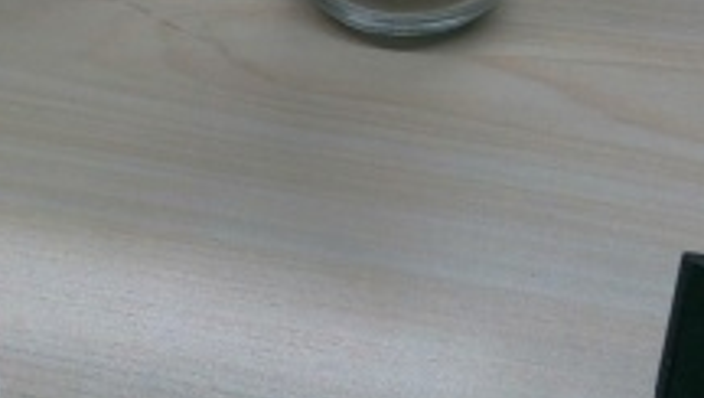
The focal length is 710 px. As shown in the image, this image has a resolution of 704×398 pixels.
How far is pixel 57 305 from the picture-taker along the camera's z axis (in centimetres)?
17.3

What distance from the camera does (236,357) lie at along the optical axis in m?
0.167

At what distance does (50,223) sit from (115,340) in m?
0.044

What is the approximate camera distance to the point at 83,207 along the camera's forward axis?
19.3 centimetres

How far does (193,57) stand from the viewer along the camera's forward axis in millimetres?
238

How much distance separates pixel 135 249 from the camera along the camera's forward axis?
18.5 cm

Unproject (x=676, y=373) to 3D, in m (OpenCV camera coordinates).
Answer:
(0.041, 0.023, 0.096)

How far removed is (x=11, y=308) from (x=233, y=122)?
0.086 meters

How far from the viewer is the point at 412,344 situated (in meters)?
0.173

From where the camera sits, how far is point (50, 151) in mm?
206

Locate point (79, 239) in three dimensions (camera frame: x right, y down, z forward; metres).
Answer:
(-0.074, 0.011, 0.186)

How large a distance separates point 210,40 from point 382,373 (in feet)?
0.441

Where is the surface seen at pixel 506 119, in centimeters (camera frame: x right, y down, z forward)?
(4.6, -2.4, 22.5)

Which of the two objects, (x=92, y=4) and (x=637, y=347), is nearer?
(x=637, y=347)

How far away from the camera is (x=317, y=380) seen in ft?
0.542

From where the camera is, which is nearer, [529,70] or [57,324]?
[57,324]

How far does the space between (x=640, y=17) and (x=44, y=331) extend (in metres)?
0.219

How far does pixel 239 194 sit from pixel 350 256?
0.122ft

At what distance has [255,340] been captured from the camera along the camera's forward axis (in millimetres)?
171

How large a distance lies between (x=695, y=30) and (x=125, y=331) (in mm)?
211
